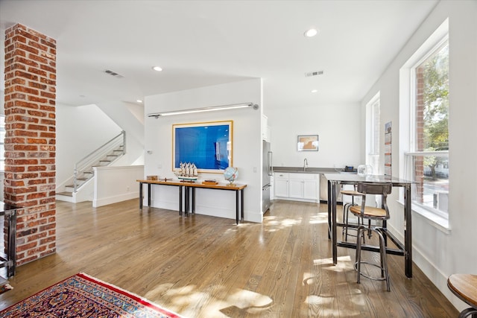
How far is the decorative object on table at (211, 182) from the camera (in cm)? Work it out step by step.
Edge pixels: (202, 182), (218, 182)
Physical size: about 34.7 cm
Apparent size = 218 - 202 = 16 px
Focal length: about 200 px
Depth = focal length * physical size / apparent size = 200 * 34.7 / 16 = 433.8 cm
